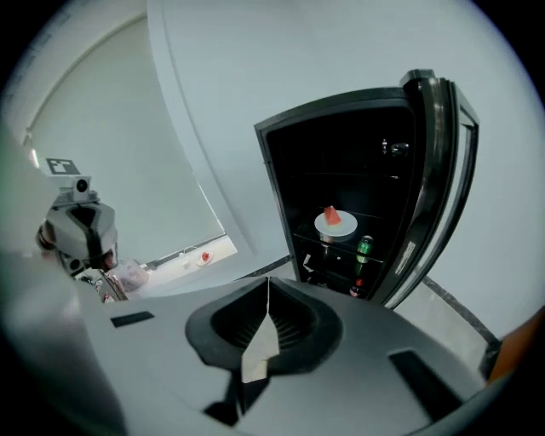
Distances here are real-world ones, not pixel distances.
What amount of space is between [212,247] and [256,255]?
390 millimetres

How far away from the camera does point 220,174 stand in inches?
28.58

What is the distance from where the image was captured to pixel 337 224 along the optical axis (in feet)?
1.423

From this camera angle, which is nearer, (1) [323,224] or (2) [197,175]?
(1) [323,224]

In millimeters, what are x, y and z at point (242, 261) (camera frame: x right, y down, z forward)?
(-244, 371, 990)

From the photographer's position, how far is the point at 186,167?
70.6 centimetres

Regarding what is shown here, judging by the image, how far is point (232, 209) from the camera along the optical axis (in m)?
0.823

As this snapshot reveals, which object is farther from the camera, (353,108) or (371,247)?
(371,247)

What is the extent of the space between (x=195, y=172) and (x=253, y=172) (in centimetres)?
35.3

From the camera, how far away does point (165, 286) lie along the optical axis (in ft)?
2.834

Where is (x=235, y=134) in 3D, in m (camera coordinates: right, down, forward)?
(-0.216, -0.473, 0.665)

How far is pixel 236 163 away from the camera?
729 mm

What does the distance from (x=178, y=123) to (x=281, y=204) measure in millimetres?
765

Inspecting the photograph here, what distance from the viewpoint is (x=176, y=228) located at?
33.58 inches

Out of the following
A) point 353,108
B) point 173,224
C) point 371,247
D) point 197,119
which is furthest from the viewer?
point 173,224

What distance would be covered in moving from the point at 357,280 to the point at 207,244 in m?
1.096

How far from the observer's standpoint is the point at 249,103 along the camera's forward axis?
60.7 centimetres
